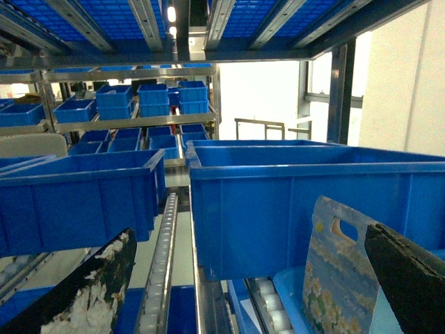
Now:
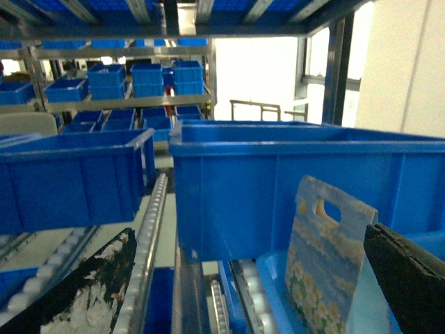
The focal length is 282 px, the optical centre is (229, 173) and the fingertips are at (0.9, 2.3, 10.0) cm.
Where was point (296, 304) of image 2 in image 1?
[315, 320]
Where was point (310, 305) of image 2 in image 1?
[329, 320]
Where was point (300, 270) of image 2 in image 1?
[318, 287]
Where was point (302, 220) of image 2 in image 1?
[319, 238]
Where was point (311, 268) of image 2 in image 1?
[329, 285]
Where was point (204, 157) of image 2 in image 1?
[223, 180]
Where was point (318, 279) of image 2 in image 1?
[337, 295]
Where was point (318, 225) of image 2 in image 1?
[335, 243]
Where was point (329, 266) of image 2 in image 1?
[348, 282]
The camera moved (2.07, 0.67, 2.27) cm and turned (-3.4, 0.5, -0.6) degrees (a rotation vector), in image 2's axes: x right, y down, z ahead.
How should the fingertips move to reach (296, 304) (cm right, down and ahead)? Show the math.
In image 1: (315, 320)
Lens distortion: small
Corrected for the turn = (315, 320) rotated by (3.4, -0.5, 0.6) degrees = (309, 300)
Parallax in x = 309 - 296 = 13 px
Pixels from centre = 309 - 229 = 80 px
Depth = (focal length × move right - pixels from centre × move ahead) / parallax = (282 × 2.07 - 80 × 2.27) / 13 = (583.74 - 181.6) / 13 = 402.14 / 13 = 30.9 cm
Right of the camera ≈ 7.5 cm
Down from the camera ≈ 14.5 cm
Offset = (right, down, depth) - fingertips = (7.5, 14.5, 30.9) - (0.9, 2.3, 10.0) = (6.6, 12.2, 20.9) cm
Is that point where the fingertips would close? no
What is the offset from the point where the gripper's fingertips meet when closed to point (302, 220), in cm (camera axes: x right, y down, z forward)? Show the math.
In image 1: (319, 238)
Lens distortion: small
Corrected for the turn = (319, 238) rotated by (3.4, -0.5, 0.6) degrees = (315, 221)
Parallax in x = 315 - 302 = 13 px
Pixels from centre = 315 - 229 = 86 px
Depth = (focal length × move right - pixels from centre × move ahead) / parallax = (282 × 2.07 - 86 × 2.27) / 13 = (583.74 - 195.22) / 13 = 388.52 / 13 = 29.9 cm
Right of the camera = (x - centre x) × depth / focal length = (302 - 229) × 29.9 / 282 = 7.7 cm
Down from the camera = (y - centre y) × depth / focal length = (220 - 173) × 29.9 / 282 = 5.0 cm
Offset = (right, down, depth) - fingertips = (7.7, 5.0, 29.9) - (0.9, 2.3, 10.0) = (6.8, 2.7, 19.9) cm
Is that point where the fingertips would close? no
